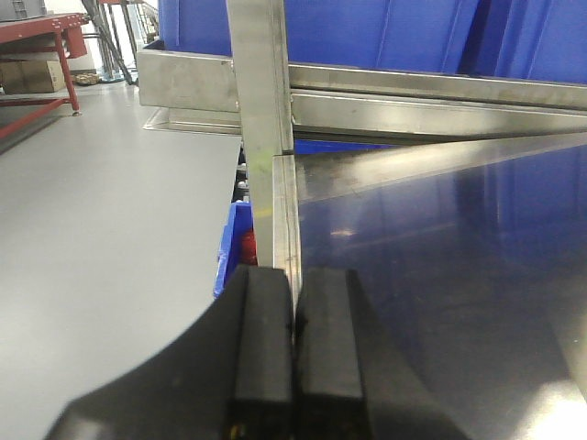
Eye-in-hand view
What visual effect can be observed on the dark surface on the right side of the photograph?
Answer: The dark surface has a glossy sheen with blue and pale reflections.
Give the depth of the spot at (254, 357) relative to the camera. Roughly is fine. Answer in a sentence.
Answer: I'd say 8 cm.
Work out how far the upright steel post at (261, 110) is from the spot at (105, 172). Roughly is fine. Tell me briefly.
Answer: Approximately 169 cm.
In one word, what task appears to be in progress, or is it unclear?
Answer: Unclear
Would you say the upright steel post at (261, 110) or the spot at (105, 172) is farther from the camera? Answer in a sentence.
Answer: The spot at (105, 172) is farther.
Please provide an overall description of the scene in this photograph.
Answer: The photograph shows an industrial-looking interior with a smooth grey surface on the left and a dark, glossy surface on the right, separated by a metal strip. Metal rails and large blue panels extend across the background, and a red frame stands at the upper left. Dark gripper fingers are visible at the bottom of the view.
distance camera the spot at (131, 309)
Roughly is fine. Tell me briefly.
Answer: Roughly 138 cm.
